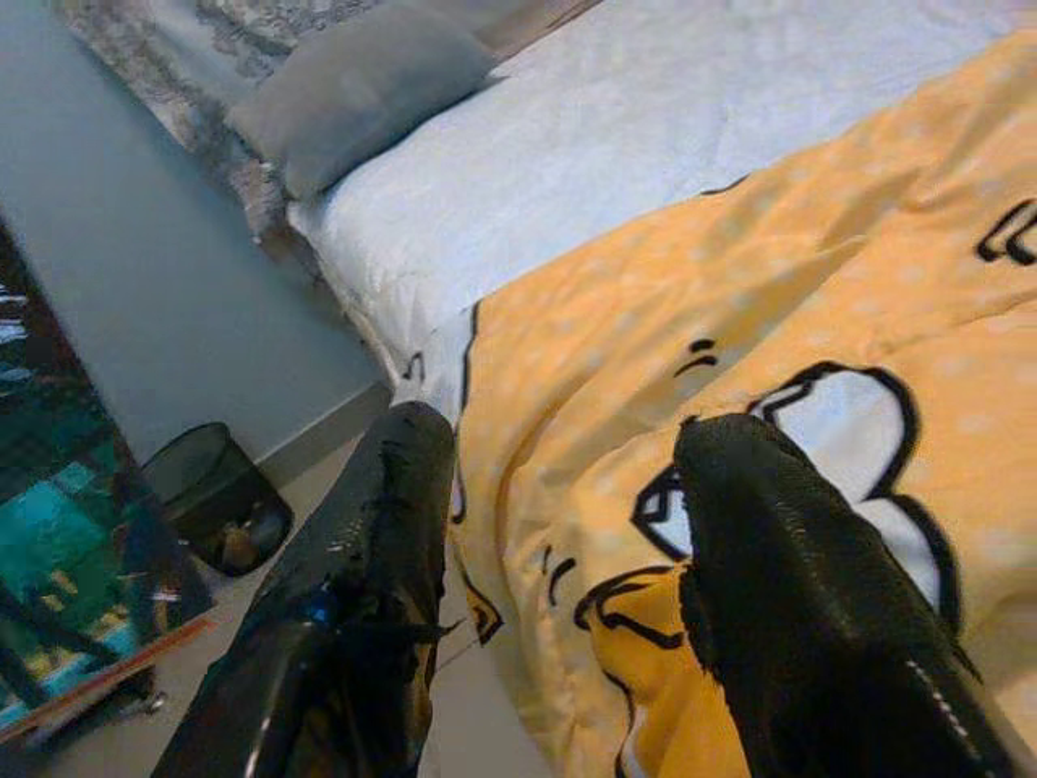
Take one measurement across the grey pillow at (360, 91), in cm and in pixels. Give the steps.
Real size: about 21.7 cm
Edge pixels: (321, 32), (394, 142)
Size in the image = sqrt((394 - 321)^2 + (142 - 32)^2) = 132 px
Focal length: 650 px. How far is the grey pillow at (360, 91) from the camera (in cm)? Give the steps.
Distance from the camera = focal length * real size / size in the image = 650 * 21.7 / 132 = 106.9 cm
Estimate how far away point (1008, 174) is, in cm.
29.9
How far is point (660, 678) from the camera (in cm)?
25.2
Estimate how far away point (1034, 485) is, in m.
0.19
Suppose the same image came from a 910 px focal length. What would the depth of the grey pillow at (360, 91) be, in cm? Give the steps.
Distance from the camera = focal length * real size / size in the image = 910 * 21.7 / 132 = 149.6 cm
